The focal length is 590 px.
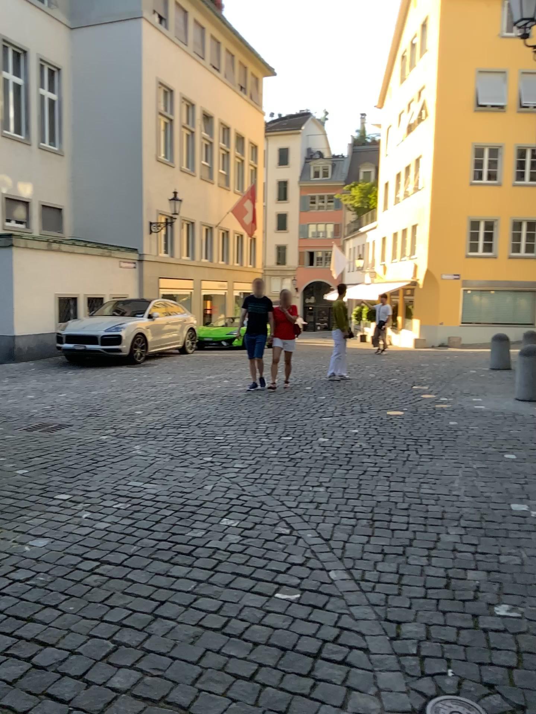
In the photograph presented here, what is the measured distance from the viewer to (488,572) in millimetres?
2789

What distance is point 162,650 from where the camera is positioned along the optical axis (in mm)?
2145

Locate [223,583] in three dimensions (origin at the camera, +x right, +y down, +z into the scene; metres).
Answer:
(-0.20, 1.06, 2.68)

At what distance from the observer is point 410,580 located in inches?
108

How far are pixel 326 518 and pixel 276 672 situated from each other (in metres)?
1.51

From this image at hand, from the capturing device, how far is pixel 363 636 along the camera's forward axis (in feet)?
7.52

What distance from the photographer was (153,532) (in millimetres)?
3254

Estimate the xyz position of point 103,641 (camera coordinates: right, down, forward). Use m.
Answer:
(-0.60, 1.08, 2.19)

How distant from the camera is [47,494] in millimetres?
3885

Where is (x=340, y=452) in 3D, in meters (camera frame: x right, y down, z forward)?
(0.62, 0.86, 4.98)

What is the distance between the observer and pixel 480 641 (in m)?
2.23

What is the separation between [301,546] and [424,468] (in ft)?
5.48

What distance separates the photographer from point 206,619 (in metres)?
2.36

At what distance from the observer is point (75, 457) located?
4805mm

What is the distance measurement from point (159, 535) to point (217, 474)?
48.1 inches

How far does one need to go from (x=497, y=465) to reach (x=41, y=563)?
324 cm
